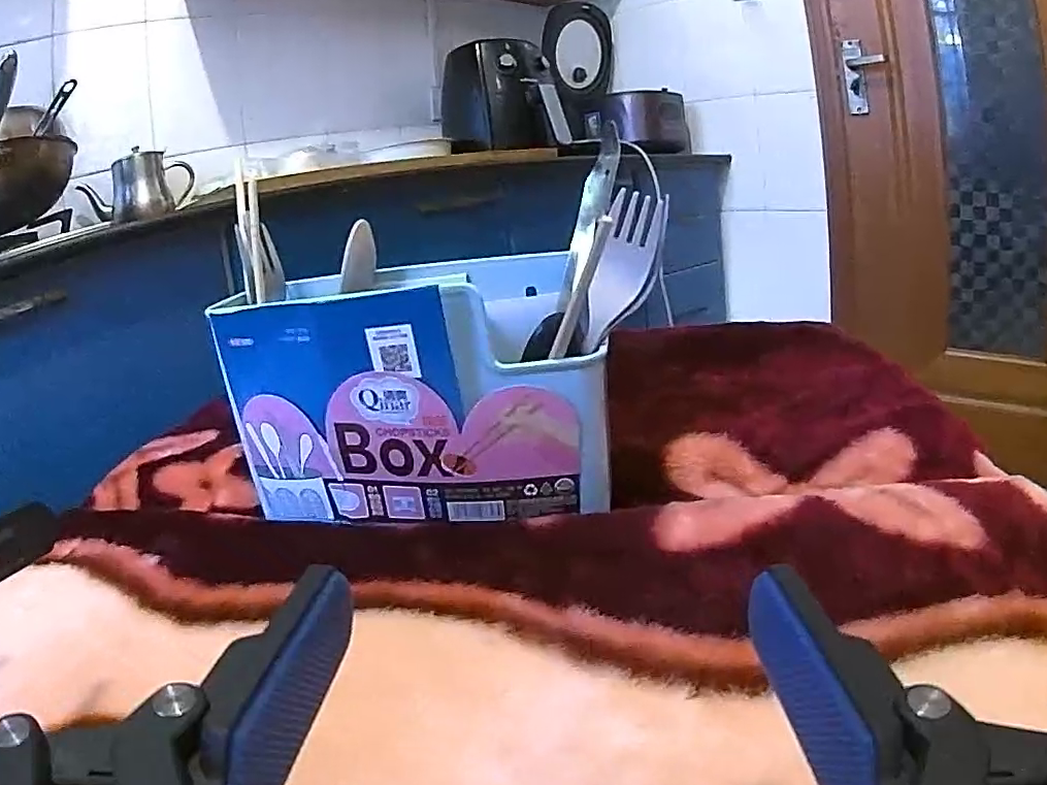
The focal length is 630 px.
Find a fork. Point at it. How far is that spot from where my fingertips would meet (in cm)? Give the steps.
Where the fingertips would meet: at (552, 581), depth ≈ 12.9 cm
Fork: at (628, 269), depth ≈ 27.3 cm
Ahead = object depth − fingertip depth = 27.3 − 12.9 = 14.4 cm
Right of the fingertips ≈ 3.5 cm
Down from the fingertips ≈ -9.7 cm
Total distance = √(ahead² + right² + down²) = √(14.4² + 3.5² + (-9.7)²) = 17.7 cm
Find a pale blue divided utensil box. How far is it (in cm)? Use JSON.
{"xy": [388, 404], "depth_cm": 26.4}
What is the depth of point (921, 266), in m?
1.233
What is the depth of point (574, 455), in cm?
27.7
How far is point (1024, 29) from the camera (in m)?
0.872
